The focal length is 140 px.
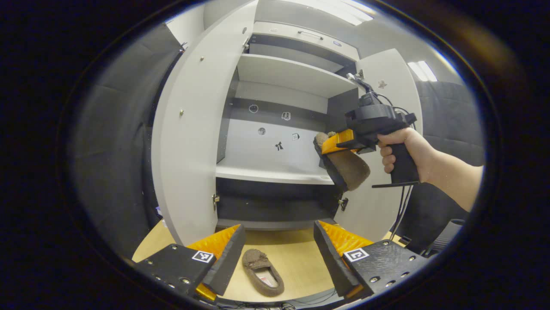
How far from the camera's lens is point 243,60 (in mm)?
378

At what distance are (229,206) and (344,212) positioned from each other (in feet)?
1.483

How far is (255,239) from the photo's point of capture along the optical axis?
46.6 cm

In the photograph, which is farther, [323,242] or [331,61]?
[331,61]

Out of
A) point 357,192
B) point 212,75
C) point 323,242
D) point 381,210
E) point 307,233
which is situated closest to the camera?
point 323,242

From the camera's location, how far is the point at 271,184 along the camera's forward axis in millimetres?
641

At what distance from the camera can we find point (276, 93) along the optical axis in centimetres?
58.7

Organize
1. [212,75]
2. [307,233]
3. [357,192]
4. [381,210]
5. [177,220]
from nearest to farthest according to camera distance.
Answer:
[177,220]
[212,75]
[381,210]
[357,192]
[307,233]

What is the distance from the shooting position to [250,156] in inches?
23.87

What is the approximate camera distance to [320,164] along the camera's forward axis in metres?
0.662

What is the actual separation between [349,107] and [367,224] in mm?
509

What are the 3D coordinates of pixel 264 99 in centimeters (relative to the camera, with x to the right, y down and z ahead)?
(-4.8, -29.9, 58.1)

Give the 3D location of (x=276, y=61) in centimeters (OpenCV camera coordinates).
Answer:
(0.6, -38.9, 38.6)

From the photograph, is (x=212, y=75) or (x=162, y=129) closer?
(x=162, y=129)

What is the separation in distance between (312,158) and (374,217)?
0.438 m

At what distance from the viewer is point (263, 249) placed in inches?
16.44

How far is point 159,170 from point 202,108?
0.470 feet

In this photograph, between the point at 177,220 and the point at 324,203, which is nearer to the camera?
the point at 177,220

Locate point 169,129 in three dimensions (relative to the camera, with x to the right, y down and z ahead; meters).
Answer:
(-0.116, -0.033, 0.114)

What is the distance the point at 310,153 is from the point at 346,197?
0.310 metres

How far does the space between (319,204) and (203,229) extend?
53.2 cm

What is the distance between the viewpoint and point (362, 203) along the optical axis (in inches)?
14.29

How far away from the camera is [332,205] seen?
1.669 feet
